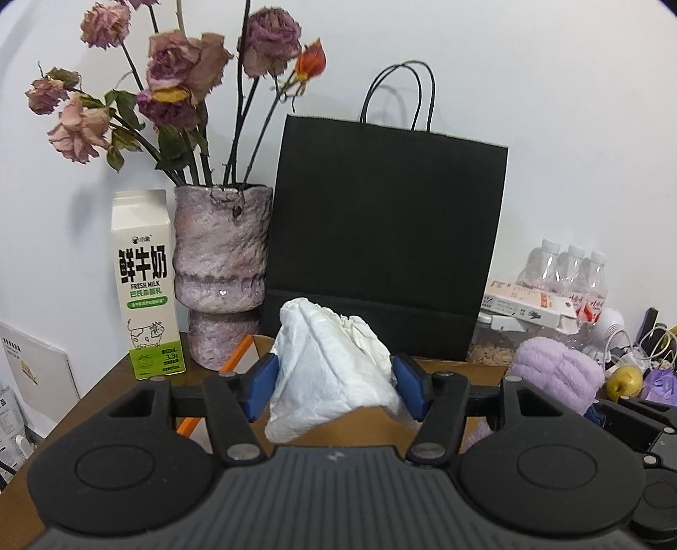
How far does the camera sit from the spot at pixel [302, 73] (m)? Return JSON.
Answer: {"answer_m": 0.192}
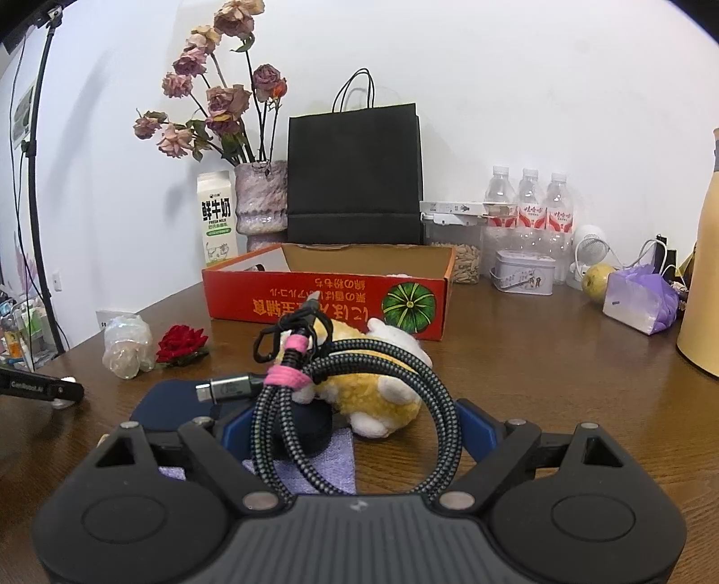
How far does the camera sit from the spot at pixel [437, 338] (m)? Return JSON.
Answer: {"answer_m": 0.364}
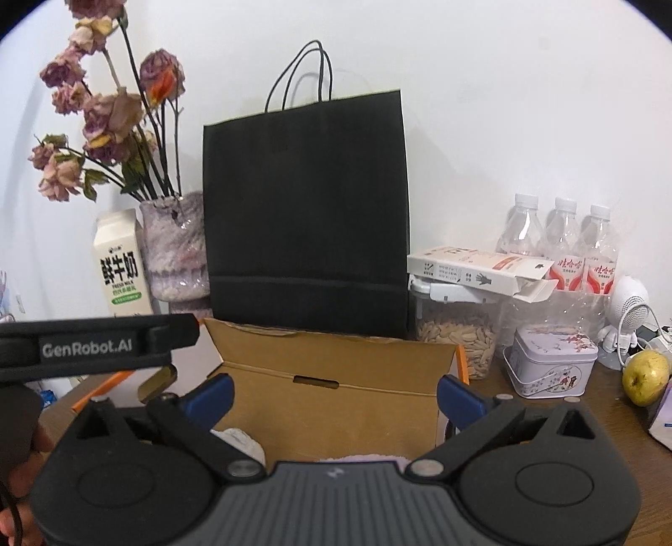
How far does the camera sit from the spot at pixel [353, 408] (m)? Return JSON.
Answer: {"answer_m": 0.329}
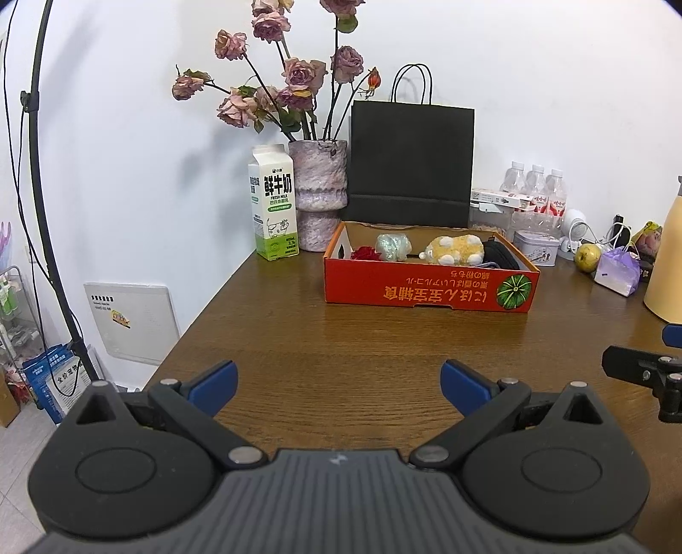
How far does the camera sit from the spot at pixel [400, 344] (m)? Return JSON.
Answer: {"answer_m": 0.383}
